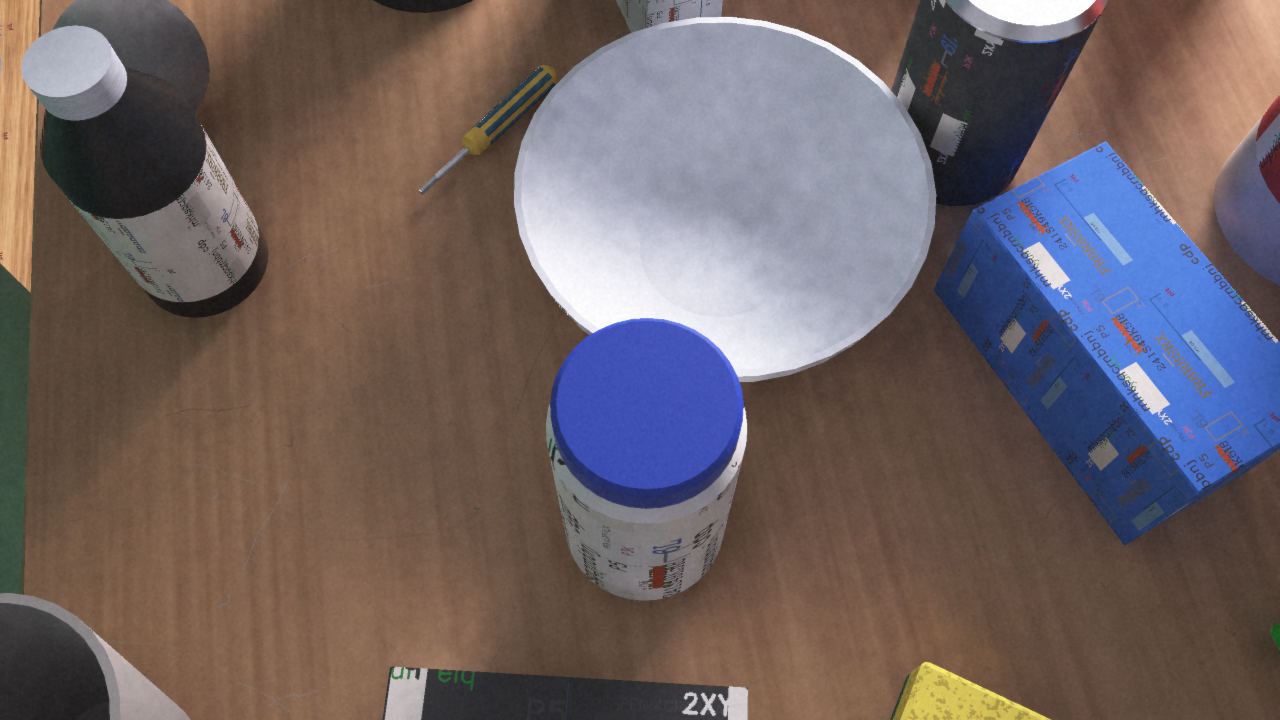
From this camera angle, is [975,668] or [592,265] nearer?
[975,668]

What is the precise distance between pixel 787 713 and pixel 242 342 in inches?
10.84

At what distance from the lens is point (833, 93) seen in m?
0.513

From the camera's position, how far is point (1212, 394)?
0.423m

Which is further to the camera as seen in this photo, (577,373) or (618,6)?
(618,6)

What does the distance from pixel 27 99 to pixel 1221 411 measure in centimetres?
170.1

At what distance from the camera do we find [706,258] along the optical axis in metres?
0.519

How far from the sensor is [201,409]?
49.3 centimetres

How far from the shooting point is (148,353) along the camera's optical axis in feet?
1.653

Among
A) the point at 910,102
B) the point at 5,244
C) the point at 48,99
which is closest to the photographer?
the point at 48,99

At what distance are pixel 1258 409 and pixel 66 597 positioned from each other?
456 millimetres

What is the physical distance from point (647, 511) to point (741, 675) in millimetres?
124

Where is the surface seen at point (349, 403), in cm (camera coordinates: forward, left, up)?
(49.4, 12.3, -1.8)

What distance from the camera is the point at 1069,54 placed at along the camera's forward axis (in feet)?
1.447

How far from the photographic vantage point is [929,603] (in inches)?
18.12

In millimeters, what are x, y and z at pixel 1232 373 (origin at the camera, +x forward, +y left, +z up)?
(426, -216, -5)

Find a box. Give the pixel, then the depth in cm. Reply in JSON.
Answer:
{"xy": [1116, 339], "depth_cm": 43.2}

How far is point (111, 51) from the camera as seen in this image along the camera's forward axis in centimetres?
39.7

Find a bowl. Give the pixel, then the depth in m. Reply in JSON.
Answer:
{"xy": [727, 191], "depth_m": 0.533}
